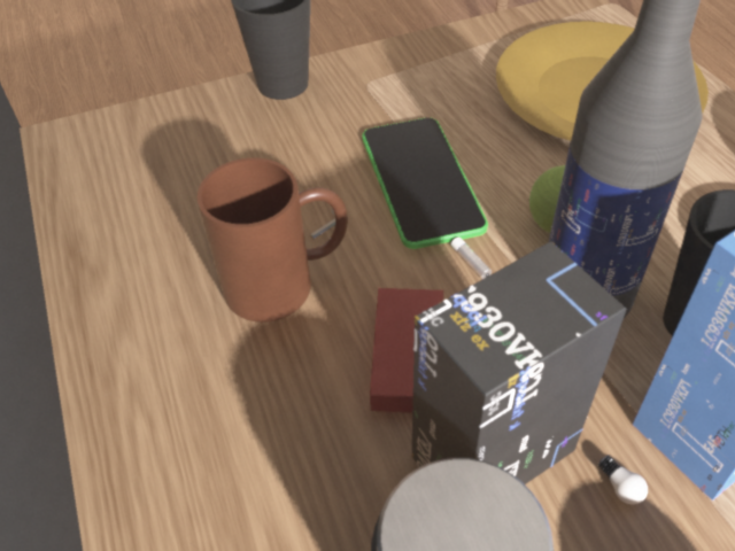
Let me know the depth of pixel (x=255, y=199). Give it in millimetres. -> About 620 mm.
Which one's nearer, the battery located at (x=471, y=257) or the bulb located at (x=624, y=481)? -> The bulb.
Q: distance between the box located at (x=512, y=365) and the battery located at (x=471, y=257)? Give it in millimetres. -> About 261 mm.
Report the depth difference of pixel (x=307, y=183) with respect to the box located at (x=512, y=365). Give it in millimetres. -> About 332 mm.
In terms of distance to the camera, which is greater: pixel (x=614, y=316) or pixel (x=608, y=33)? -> Pixel (x=608, y=33).
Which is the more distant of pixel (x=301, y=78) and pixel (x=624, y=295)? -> Pixel (x=301, y=78).
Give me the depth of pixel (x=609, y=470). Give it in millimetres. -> About 523 mm.
